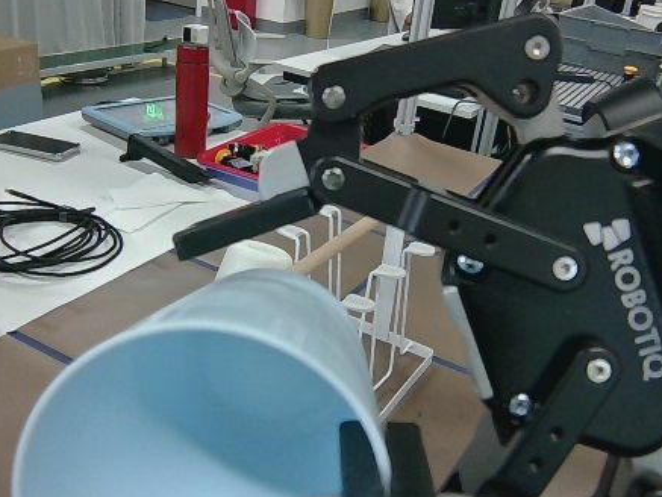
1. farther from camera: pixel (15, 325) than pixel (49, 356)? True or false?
True.
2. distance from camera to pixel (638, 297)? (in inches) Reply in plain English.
From the look of it, pixel (638, 297) is 6.7 inches from the camera.
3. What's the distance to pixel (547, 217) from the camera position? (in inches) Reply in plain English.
The camera sees pixel (547, 217) at a depth of 6.7 inches.
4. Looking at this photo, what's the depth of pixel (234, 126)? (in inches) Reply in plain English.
The camera is separated from pixel (234, 126) by 61.3 inches.
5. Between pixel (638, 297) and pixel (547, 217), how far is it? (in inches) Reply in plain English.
The estimated distance from pixel (638, 297) to pixel (547, 217) is 1.1 inches.
